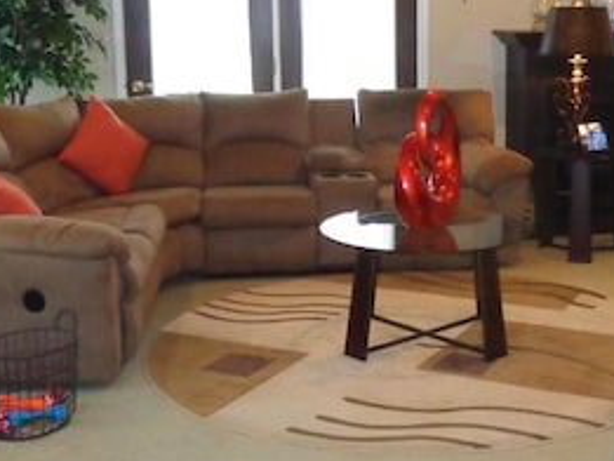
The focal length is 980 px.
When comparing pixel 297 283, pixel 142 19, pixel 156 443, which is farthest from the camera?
pixel 142 19

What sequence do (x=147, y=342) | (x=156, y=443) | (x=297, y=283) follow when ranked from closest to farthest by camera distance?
(x=156, y=443) → (x=147, y=342) → (x=297, y=283)

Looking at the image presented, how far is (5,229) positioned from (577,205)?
9.97ft

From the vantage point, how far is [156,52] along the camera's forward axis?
252 inches

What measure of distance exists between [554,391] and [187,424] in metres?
1.28

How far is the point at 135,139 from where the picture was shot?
5400 mm

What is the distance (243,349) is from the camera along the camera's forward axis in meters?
4.10

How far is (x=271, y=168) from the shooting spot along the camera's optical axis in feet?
18.2

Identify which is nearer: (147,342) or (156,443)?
(156,443)

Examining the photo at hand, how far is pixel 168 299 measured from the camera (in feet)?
16.1

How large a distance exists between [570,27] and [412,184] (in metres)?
1.88

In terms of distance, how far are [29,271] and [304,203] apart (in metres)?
1.82

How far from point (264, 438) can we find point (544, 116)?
3.35 m

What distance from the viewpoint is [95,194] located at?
529 centimetres

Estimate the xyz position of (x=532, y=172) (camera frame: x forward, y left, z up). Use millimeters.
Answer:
(5609, -1319, 336)

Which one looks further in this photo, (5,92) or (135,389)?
(5,92)

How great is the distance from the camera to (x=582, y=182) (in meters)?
5.25

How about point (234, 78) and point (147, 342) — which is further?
point (234, 78)

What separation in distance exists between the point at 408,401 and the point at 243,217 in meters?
1.92

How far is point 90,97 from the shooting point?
233 inches

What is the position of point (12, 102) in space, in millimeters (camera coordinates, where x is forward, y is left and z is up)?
(5796, 1659, 741)

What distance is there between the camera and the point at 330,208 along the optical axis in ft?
17.0

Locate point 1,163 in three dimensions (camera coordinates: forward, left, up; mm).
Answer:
(4671, 1383, 315)
